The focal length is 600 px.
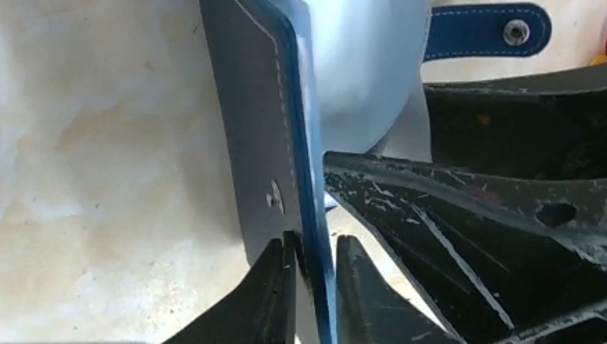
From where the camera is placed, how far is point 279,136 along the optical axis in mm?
131

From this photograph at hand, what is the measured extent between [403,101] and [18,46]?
4.50 inches

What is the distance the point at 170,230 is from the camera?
19.7 cm

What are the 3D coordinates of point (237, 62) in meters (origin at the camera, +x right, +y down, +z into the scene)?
(-0.017, -0.027, 0.150)

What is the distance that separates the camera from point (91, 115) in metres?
0.167

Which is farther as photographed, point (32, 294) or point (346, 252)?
point (32, 294)

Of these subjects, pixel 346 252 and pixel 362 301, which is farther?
pixel 346 252

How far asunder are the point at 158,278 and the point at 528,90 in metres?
0.134

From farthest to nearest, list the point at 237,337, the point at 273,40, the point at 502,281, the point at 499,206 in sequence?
the point at 502,281 → the point at 499,206 → the point at 273,40 → the point at 237,337

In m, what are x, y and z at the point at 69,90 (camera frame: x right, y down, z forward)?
(-0.062, -0.022, 0.160)

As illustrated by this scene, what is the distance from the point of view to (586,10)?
313 mm

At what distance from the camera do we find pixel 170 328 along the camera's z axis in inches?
8.34

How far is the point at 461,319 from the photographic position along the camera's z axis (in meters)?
0.185

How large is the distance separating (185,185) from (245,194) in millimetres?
21

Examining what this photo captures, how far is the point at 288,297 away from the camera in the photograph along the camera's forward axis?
0.102 metres

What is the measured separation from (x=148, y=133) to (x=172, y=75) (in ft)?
0.061

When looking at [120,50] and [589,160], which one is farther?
[589,160]

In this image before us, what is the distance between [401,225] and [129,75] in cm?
9.3

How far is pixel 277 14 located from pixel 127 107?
0.075 m

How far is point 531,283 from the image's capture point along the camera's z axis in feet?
0.565

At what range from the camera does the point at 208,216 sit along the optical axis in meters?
0.205

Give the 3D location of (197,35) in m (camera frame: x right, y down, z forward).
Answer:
(-0.031, -0.041, 0.178)

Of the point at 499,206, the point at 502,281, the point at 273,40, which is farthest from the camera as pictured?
the point at 502,281
